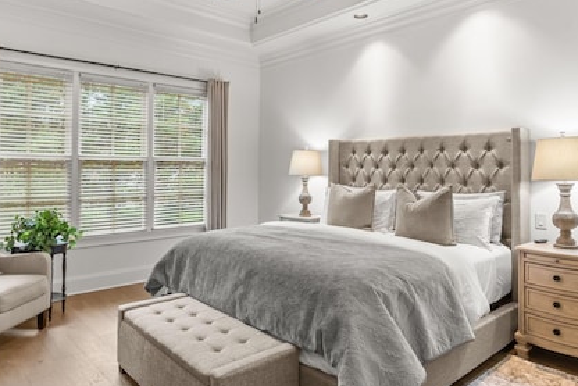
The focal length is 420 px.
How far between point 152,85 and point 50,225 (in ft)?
6.61

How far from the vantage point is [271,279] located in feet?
7.81

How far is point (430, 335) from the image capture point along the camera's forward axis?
2.15m

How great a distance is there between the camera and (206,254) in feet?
9.61

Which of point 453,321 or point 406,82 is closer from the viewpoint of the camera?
point 453,321

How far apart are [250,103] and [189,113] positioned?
0.91 m

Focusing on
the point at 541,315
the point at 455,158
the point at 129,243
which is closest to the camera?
the point at 541,315

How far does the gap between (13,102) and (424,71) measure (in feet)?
13.0

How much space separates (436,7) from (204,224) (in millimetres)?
3622

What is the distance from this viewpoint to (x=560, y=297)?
2.72 meters

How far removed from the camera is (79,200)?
4.54 m

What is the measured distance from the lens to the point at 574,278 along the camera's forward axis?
2654mm

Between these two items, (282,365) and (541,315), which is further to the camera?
(541,315)

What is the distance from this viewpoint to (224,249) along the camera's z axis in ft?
9.37

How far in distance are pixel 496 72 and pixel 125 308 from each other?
3397mm

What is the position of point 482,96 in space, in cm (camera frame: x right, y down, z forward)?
(169, -84, 362)

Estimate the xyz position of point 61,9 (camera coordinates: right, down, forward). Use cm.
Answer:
(-222, -180, 416)

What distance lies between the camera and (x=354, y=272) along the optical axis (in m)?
2.15

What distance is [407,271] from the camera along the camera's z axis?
2.29 metres

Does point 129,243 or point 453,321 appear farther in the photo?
point 129,243

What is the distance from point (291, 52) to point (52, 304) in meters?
3.88

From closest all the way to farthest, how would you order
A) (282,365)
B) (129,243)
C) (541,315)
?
(282,365) → (541,315) → (129,243)

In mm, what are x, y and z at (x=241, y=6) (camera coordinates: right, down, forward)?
(-539, -2106, 4750)
